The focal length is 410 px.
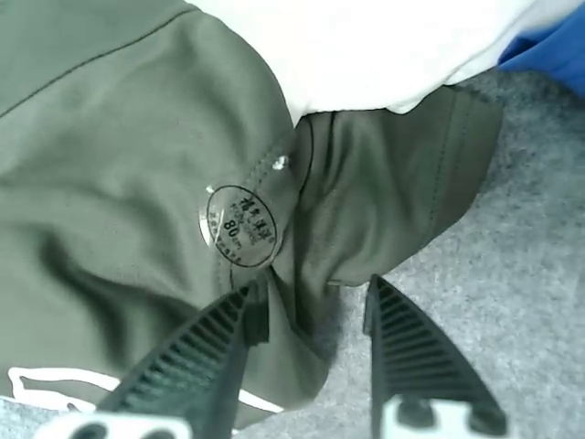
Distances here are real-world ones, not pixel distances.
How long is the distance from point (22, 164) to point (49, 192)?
12 millimetres

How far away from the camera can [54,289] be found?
0.135 meters

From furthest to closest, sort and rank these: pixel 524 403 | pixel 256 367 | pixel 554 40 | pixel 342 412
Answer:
1. pixel 342 412
2. pixel 524 403
3. pixel 256 367
4. pixel 554 40

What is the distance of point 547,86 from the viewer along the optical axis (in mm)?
159

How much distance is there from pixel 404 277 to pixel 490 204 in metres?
0.047

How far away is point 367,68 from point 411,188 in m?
0.049

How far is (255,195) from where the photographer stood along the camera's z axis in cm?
13.7

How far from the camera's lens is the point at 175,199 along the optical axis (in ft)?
0.451

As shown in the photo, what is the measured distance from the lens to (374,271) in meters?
0.173

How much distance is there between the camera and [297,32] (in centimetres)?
14.7

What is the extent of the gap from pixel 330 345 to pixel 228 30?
144mm

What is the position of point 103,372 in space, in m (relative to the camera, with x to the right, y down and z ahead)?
(-0.060, 0.049, 0.134)

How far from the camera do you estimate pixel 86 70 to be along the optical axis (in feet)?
0.445

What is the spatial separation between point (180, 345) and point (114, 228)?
0.057m

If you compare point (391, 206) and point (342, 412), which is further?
point (342, 412)

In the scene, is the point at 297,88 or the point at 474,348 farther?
the point at 474,348

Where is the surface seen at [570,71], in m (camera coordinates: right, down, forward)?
(0.093, -0.049, 0.137)

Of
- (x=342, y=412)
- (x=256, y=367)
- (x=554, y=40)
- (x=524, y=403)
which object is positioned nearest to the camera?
(x=554, y=40)

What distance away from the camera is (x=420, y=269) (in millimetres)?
183

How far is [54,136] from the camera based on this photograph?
13.4 cm

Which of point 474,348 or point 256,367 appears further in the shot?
point 474,348

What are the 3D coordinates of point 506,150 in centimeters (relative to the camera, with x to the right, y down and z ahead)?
(8.7, -2.8, 16.6)

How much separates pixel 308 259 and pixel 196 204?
0.190ft
